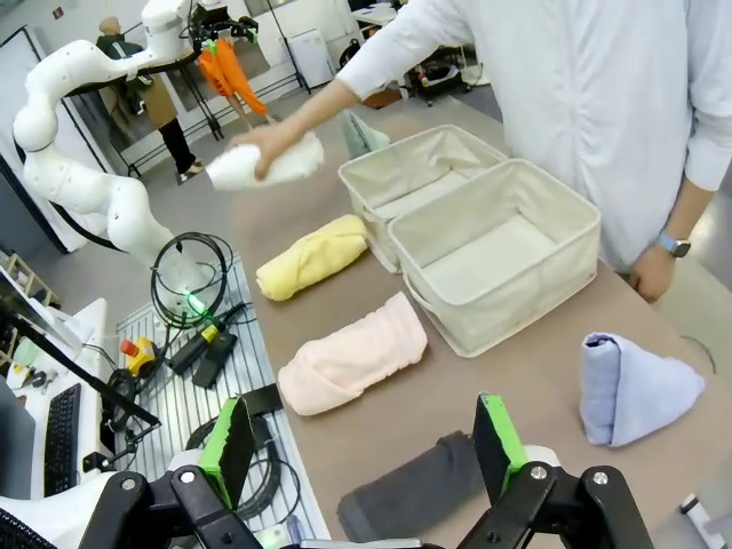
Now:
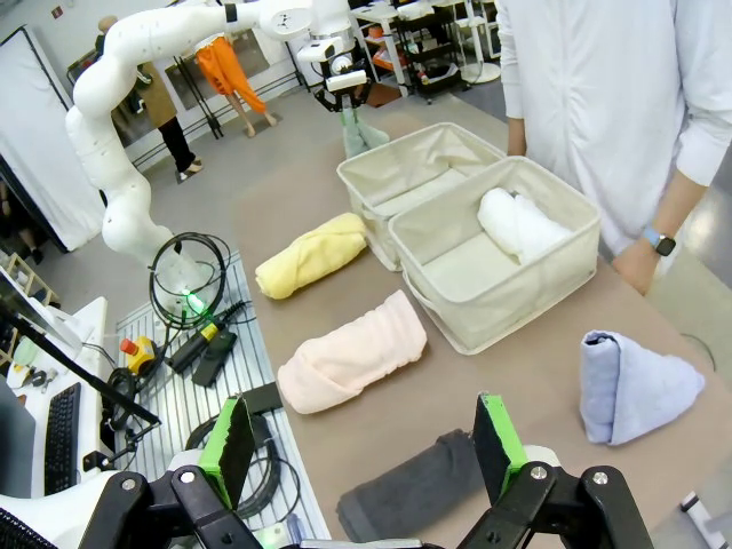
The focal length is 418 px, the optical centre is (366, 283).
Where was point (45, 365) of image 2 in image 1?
[45, 366]
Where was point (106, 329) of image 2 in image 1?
[107, 331]
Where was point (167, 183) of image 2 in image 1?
[168, 184]
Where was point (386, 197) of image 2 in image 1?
[386, 199]
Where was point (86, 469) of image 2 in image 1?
[86, 470]
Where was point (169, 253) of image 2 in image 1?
[171, 253]
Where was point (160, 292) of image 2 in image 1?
[162, 291]
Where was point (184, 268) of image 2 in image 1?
[185, 269]
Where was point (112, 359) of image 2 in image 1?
[112, 360]
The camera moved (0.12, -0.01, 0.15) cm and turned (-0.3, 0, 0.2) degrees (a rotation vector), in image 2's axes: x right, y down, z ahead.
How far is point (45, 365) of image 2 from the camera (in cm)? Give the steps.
In image 1: (45, 366)
Lens distortion: too large to triangulate
Depth by eye ~ 104.4 cm
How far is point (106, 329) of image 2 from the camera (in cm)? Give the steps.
In image 1: (107, 331)
Lens distortion: too large to triangulate
Depth by eye ~ 113.9 cm
